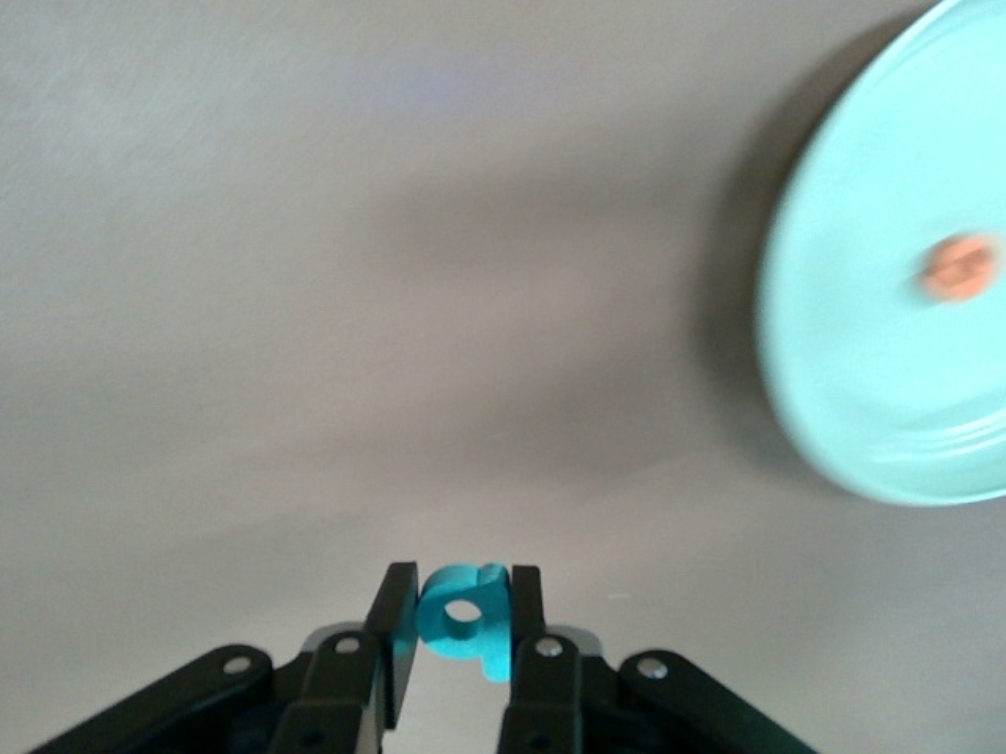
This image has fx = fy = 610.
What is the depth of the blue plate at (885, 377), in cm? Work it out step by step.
Real size: about 16.6 cm
Edge pixels: (881, 55), (881, 498)
Apparent size = 498 - 55 = 443 px
Depth = focal length * real size / apparent size = 610 * 16.6 / 443 = 22.9 cm
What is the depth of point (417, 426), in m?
0.236
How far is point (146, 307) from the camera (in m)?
0.208
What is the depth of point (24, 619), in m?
0.247
